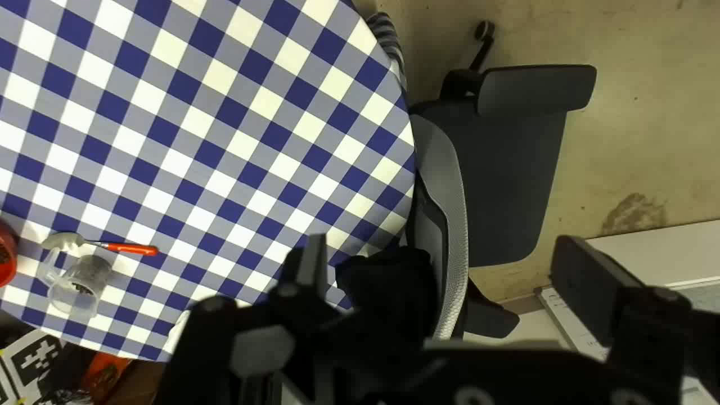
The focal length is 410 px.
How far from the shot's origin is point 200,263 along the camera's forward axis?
2.766ft

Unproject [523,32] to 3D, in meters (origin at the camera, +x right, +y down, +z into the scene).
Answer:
(0.632, -0.658, 1.588)

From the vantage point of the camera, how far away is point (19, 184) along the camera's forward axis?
0.736m

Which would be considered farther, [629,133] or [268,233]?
[629,133]

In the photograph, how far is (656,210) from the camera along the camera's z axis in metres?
2.104

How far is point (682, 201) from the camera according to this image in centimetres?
208.7

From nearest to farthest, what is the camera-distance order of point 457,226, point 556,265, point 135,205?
point 556,265 → point 457,226 → point 135,205

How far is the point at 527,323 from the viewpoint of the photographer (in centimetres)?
223.4

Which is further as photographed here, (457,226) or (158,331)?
(158,331)

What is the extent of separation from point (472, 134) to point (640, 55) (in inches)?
43.42

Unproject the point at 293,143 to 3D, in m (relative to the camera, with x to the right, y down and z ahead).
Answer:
(-0.118, -0.107, 0.732)

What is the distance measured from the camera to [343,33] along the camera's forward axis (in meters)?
0.650

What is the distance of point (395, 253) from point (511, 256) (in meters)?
0.687

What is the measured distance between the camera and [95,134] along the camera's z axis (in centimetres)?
69.8

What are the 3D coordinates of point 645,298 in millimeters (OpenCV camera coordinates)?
(81, 27, 118)

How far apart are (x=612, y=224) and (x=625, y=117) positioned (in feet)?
1.943

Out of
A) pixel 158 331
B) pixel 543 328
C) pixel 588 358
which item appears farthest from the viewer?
pixel 543 328

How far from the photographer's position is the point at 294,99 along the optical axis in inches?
27.32

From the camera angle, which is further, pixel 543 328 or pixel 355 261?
pixel 543 328

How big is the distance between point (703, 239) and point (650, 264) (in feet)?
1.122

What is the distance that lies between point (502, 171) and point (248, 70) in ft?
2.539

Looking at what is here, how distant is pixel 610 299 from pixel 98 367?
7.237 ft

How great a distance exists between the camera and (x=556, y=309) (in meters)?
2.198
